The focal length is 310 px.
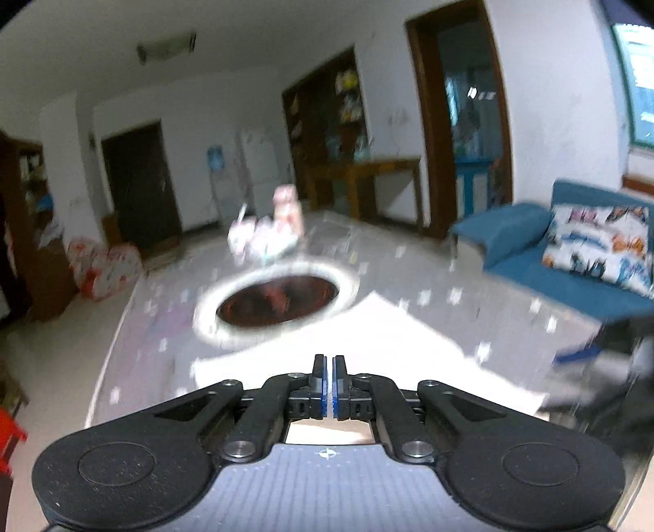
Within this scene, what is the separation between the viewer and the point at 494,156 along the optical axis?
10.178ft

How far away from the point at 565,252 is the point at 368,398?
57.88 inches

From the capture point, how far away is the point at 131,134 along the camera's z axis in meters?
3.50

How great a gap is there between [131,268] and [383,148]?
9.772ft

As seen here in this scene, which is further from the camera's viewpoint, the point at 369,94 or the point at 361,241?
the point at 369,94

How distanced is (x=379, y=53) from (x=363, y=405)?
3133 mm

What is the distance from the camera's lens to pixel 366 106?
273.5 centimetres

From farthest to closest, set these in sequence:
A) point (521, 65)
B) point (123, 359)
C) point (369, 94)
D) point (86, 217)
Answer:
1. point (86, 217)
2. point (369, 94)
3. point (521, 65)
4. point (123, 359)

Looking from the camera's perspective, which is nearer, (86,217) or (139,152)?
(86,217)

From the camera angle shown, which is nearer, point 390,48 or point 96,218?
point 390,48

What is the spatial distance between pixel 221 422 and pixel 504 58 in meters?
2.26

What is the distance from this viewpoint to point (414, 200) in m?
2.69

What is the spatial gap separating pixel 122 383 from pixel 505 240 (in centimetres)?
140.9

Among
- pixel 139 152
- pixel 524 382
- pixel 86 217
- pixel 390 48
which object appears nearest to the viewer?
pixel 524 382

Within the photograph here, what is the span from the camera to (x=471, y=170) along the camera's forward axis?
2839mm

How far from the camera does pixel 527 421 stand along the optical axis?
2.43 inches

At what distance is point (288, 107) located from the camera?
4344 mm

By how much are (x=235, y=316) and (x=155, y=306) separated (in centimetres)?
24.0

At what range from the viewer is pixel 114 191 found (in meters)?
3.64

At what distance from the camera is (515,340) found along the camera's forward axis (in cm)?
33.5

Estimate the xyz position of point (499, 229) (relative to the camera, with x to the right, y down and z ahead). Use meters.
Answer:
(0.743, -0.255, 1.160)

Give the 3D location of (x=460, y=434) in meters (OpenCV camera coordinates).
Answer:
(0.032, 0.035, 0.063)

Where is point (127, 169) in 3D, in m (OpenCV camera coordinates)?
(-3.098, -1.826, 3.665)
